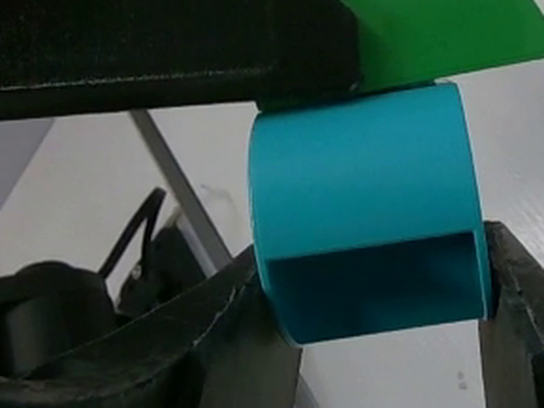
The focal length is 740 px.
### At what distance from the camera does the teal-blue brick near (368, 207) appear? (in cm)
10.8

### Is the point at (226, 113) more in the foreground than the point at (91, 172)? (yes/no)
Yes

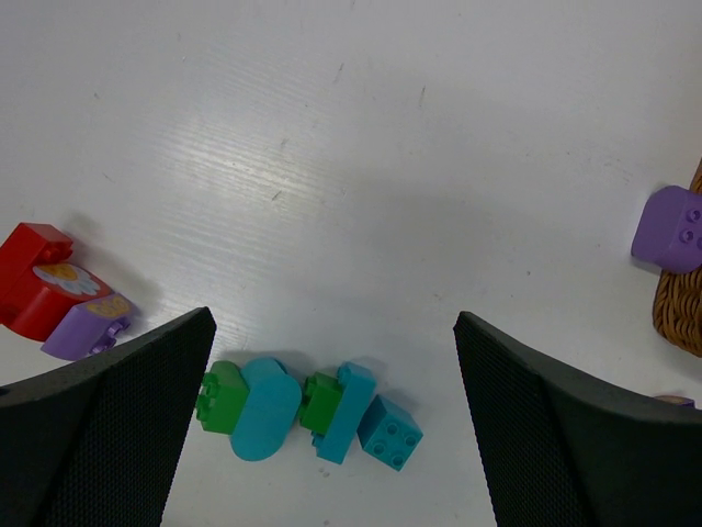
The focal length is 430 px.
### At what distance from the camera does the purple brick near (88, 326) appear? (in cm)
25.0

### Is the red brick near (33, 280) more in the foreground than the wicker tray near (680, 313)? (yes/no)
Yes

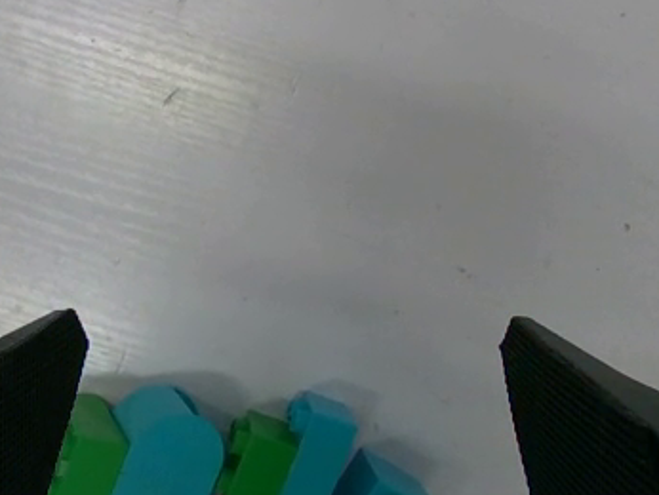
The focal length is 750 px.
### At what distance from the camera does the point at (162, 19) appear? (in cm)
29.8

